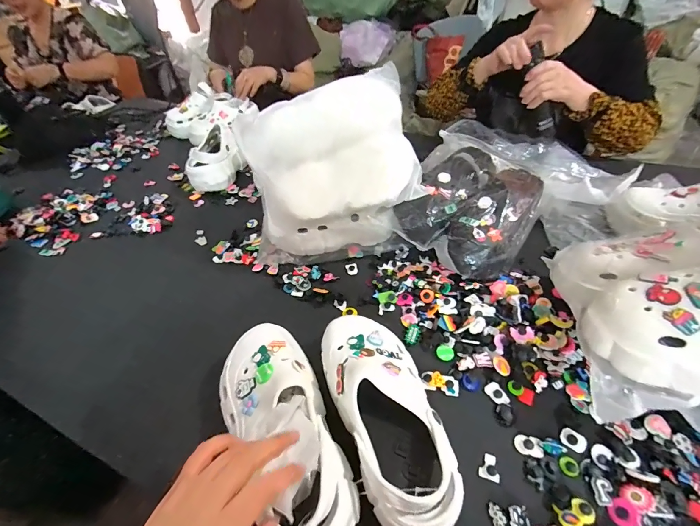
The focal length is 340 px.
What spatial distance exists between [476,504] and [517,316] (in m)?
0.258

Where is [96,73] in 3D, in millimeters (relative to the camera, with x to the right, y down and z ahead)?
(-1240, -929, 1644)

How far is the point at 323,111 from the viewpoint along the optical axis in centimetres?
54.1

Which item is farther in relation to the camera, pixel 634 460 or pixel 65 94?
pixel 65 94

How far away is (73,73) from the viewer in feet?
5.105

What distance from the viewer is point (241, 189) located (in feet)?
2.764

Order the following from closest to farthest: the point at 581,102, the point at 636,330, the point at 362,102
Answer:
the point at 636,330, the point at 362,102, the point at 581,102

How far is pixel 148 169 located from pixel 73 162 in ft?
0.855

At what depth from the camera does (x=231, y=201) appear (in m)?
0.810

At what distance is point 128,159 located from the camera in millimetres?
1004

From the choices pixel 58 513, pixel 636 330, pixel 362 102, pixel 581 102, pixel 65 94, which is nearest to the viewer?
pixel 636 330

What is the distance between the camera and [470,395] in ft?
1.474

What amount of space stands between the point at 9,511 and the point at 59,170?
2.997ft

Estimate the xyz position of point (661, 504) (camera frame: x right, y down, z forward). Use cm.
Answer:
(32.0, 24.8, 34.4)

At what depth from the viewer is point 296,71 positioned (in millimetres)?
1193

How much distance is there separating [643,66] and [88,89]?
222.4cm

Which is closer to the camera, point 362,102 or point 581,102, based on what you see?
point 362,102

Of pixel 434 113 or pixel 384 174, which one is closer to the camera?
pixel 384 174

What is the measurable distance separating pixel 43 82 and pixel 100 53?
0.297 m

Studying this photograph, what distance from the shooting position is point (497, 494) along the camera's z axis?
0.367 m

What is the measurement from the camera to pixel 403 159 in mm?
567

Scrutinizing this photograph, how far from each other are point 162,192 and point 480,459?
87.8 cm

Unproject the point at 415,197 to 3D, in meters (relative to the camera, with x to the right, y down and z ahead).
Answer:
(0.115, -0.114, 0.588)
